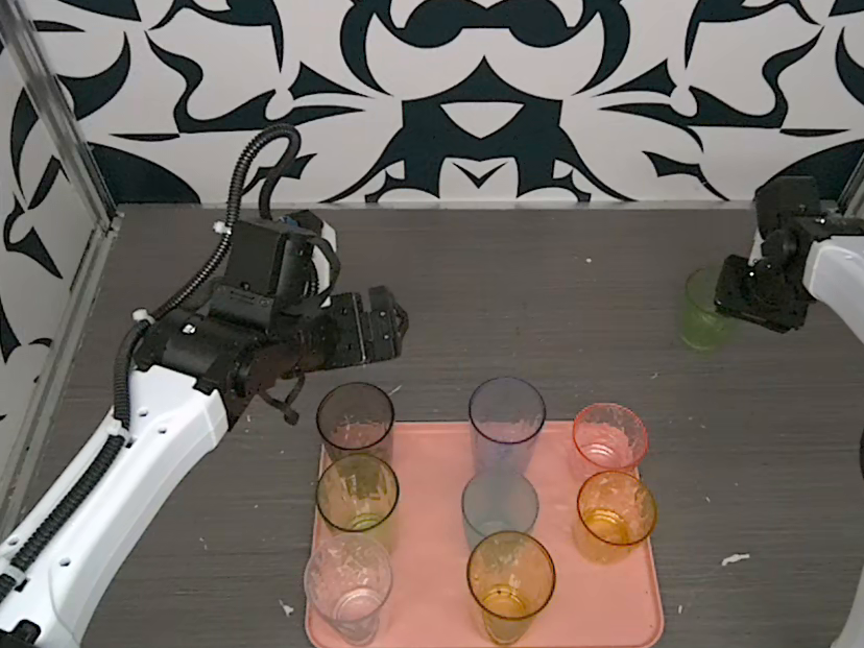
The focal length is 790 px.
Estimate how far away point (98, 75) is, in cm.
110.4
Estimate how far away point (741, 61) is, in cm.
109.8
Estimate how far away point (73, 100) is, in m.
1.137
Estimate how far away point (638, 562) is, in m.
0.880
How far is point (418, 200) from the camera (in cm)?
127.7
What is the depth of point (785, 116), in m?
1.171
